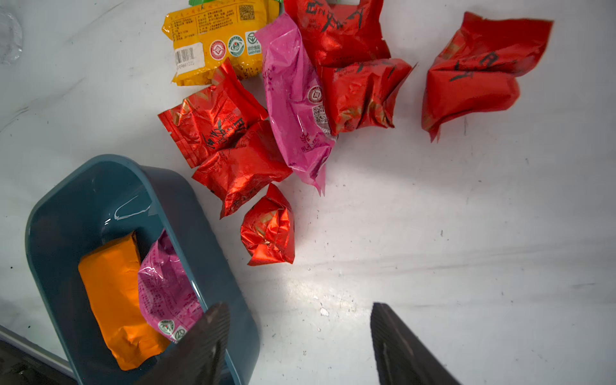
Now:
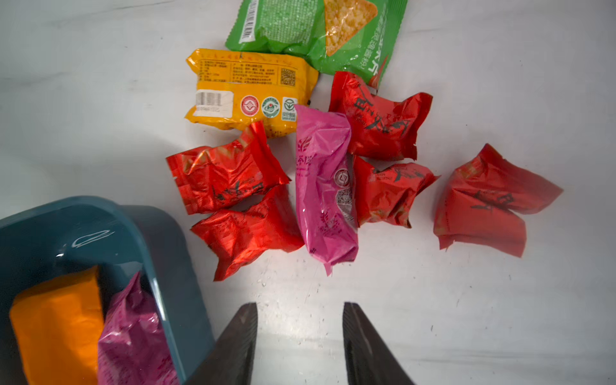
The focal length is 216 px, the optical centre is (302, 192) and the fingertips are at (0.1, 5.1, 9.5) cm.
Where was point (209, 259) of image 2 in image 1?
[215, 205]
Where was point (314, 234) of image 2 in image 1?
[294, 151]
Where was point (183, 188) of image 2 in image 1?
[180, 142]
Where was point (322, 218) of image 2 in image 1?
[303, 139]
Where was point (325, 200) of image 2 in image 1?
[302, 120]
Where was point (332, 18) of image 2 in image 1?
out of view
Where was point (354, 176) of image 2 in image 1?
[323, 87]
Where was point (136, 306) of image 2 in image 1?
[167, 248]
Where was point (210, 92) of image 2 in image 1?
[184, 49]
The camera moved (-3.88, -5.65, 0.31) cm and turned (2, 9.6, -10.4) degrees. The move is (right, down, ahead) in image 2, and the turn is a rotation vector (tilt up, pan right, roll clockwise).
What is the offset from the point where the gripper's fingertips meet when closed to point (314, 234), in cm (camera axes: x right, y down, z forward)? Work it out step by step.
In image 1: (294, 151)
Lens distortion: small
With the camera's turn undone = (294, 151) rotated by (-2, -9.6, 10.4) degrees = (265, 154)
Shift in y = 154 − 234 = -80 px
Pixels from centre = 154 − 192 = -38 px
Depth = (focal length × move down − pixels from centre × move ahead) ÷ shift = (216 × (-5.65) − (-38) × 0.31) ÷ (-80) = (-1220.4 − (-11.78)) ÷ (-80) = -1208.62 ÷ (-80) = 15.1 cm
Right of the camera ≈ 0.9 cm
Down from the camera ≈ 2.7 cm
Offset = (right, down, depth) − fingertips = (0.9, 2.7, 15.1) − (0.1, 5.1, 9.5) = (0.8, -2.4, 5.6) cm
If I closed now, would that point be between the fingertips? no
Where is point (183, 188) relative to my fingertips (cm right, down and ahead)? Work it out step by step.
In image 1: (180, 142)
Lens distortion: small
With the camera's turn undone = (180, 142) rotated by (-2, -9.6, 10.4) degrees = (141, 118)
Shift in y = 118 − 188 = -70 px
Pixels from centre = 118 − 192 = -74 px
Depth = (focal length × move down − pixels from centre × move ahead) ÷ shift = (216 × (-5.65) − (-74) × 0.31) ÷ (-70) = (-1220.4 − (-22.94)) ÷ (-70) = -1197.46 ÷ (-70) = 17.1 cm
Right of the camera = (x − centre x) × depth ÷ focal length = (183 − 302) × 17.1 ÷ 216 = -9.4 cm
Down from the camera = (y − centre y) × depth ÷ focal length = (188 − 192) × 17.1 ÷ 216 = -0.3 cm
Offset = (right, down, depth) − fingertips = (-9.4, -0.3, 17.1) − (0.1, 5.1, 9.5) = (-9.5, -5.4, 7.6) cm
If I closed now, would that point be between the fingertips? no
